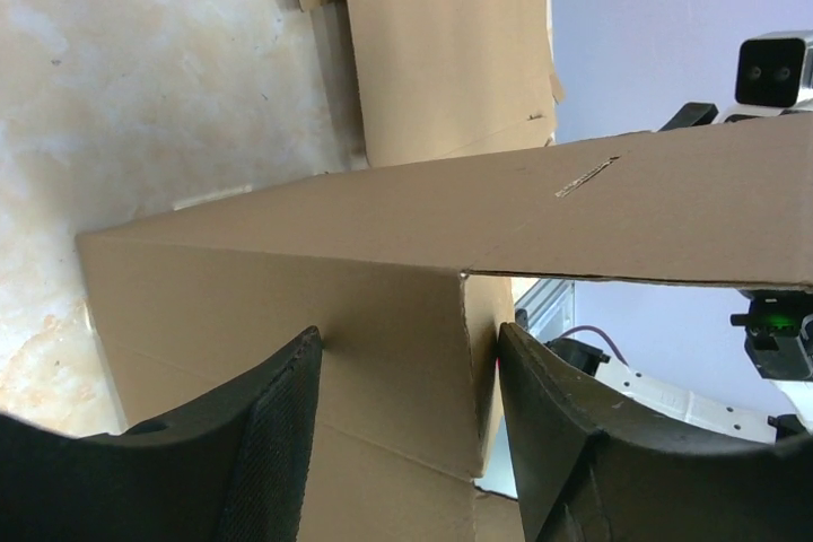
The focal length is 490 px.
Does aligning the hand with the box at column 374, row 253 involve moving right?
no
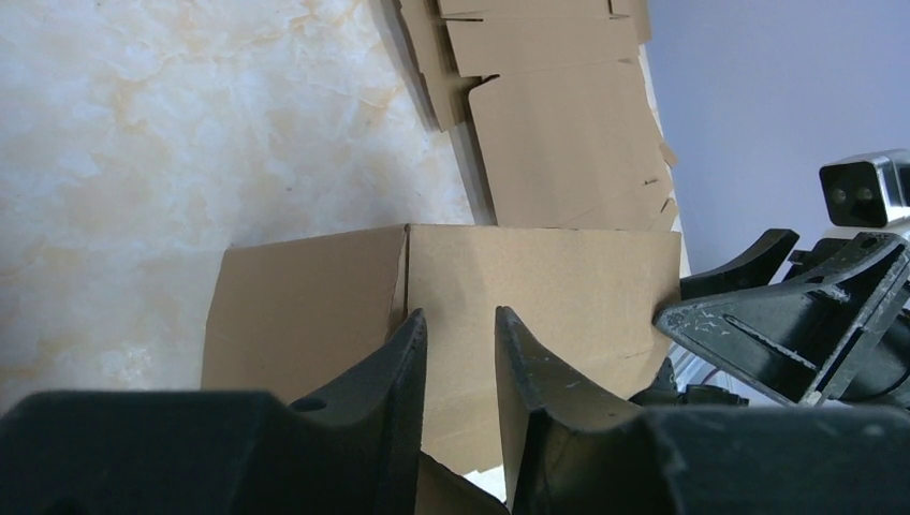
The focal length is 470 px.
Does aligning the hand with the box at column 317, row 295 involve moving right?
no
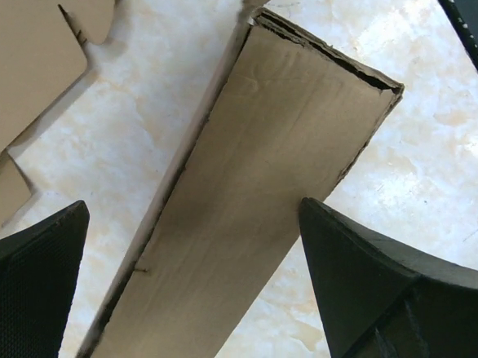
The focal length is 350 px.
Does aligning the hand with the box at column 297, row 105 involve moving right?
yes
